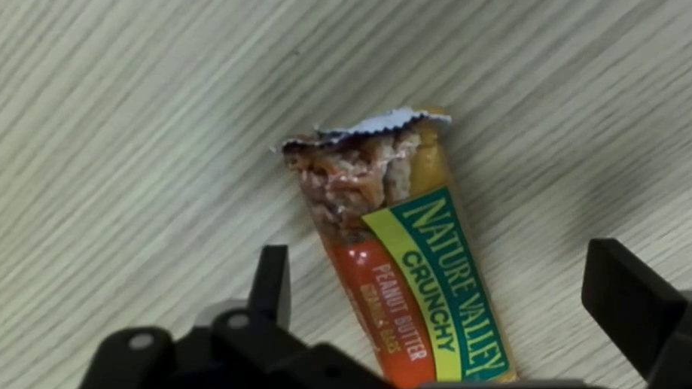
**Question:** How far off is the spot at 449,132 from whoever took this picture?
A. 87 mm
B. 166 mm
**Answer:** B

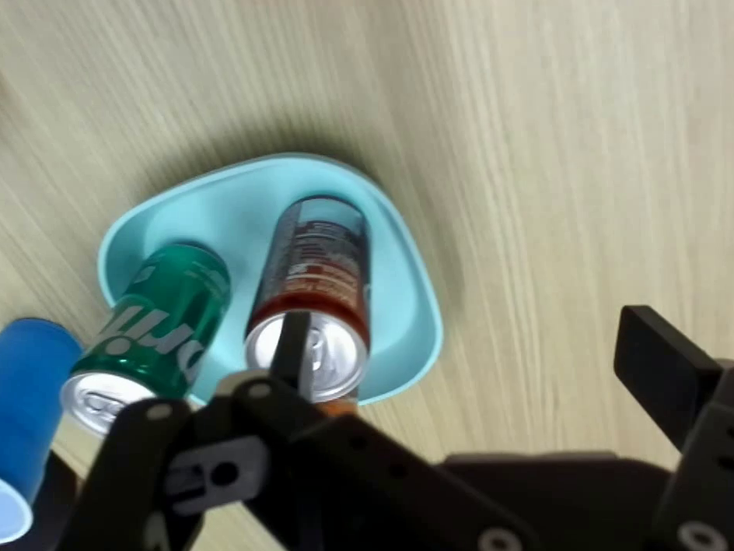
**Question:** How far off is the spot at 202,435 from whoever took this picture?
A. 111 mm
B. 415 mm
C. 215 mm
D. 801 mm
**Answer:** A

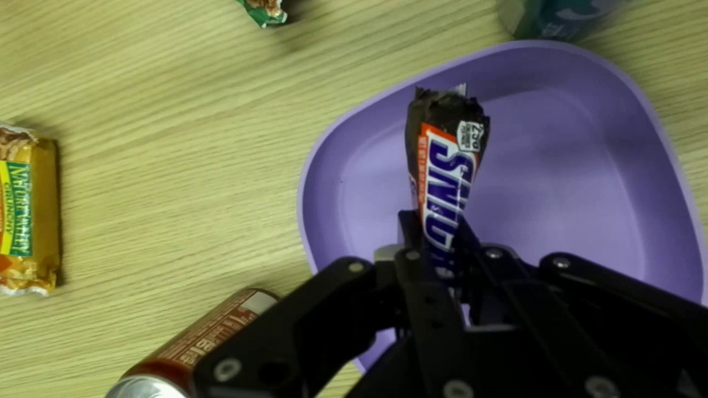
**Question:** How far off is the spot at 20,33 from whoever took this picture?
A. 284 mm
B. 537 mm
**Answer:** A

